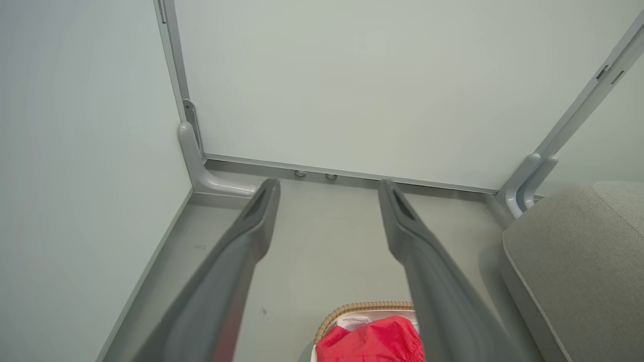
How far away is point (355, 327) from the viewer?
0.375 m

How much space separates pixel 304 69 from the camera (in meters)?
0.538

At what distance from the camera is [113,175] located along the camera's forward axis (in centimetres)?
32.5

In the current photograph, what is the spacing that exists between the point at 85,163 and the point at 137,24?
0.202 meters

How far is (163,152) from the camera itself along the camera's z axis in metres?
0.440

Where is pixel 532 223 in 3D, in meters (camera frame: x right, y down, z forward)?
(0.442, 0.113, 0.505)

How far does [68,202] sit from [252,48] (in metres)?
0.408

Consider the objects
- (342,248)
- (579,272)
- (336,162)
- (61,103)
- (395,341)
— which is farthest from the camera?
(336,162)

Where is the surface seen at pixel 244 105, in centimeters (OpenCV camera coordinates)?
(-19.0, -15.9, 59.2)

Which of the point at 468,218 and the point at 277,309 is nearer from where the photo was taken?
the point at 277,309

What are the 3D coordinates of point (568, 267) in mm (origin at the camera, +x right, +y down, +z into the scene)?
(438, 174, 416)

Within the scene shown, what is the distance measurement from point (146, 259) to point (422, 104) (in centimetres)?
66.3

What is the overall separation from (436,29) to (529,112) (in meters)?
0.349

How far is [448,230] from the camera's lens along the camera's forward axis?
728 millimetres

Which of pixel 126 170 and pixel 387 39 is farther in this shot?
pixel 387 39

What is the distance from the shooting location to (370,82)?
0.559 meters

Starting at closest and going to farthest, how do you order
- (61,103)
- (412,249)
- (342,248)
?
(412,249)
(61,103)
(342,248)

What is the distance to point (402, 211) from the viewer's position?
0.090 m

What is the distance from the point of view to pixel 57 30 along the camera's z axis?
218 mm

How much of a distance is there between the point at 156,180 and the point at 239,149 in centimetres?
26.8

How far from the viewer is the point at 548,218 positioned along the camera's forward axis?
474 millimetres

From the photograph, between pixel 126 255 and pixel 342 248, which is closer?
pixel 126 255

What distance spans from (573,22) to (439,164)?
0.414 metres
